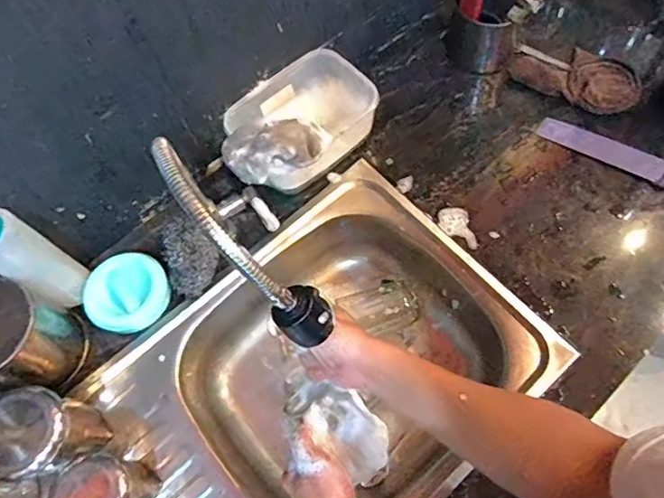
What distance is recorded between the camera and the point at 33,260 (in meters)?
0.63

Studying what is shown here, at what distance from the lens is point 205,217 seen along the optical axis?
40.8 cm

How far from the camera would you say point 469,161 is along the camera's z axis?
2.458 ft

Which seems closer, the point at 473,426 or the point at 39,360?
the point at 473,426

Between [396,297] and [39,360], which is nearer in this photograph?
[39,360]

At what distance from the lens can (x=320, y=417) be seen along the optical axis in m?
0.54

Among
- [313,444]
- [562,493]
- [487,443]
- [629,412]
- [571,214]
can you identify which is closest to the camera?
[562,493]

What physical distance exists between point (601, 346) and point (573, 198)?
0.21m

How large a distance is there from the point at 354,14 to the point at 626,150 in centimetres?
44.8

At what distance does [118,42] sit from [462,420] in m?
0.51

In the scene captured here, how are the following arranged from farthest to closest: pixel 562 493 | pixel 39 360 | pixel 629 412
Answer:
pixel 629 412
pixel 39 360
pixel 562 493

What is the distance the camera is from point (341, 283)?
0.81 m

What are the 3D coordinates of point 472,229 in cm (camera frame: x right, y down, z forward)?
(20.0, -2.8, 70.3)

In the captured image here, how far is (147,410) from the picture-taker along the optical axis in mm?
647

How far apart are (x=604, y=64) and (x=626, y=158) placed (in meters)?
0.16

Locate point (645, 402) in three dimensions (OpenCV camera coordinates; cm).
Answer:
(89.3, 43.7, 138.5)

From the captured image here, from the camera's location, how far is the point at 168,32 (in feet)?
1.87

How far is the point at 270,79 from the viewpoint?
2.418ft

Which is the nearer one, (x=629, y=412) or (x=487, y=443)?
(x=487, y=443)

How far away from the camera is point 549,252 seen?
67.8 cm

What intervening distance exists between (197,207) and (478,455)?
0.32 m

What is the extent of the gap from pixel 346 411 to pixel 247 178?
30.5 cm

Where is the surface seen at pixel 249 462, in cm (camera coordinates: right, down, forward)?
(-10.7, 28.2, 68.7)
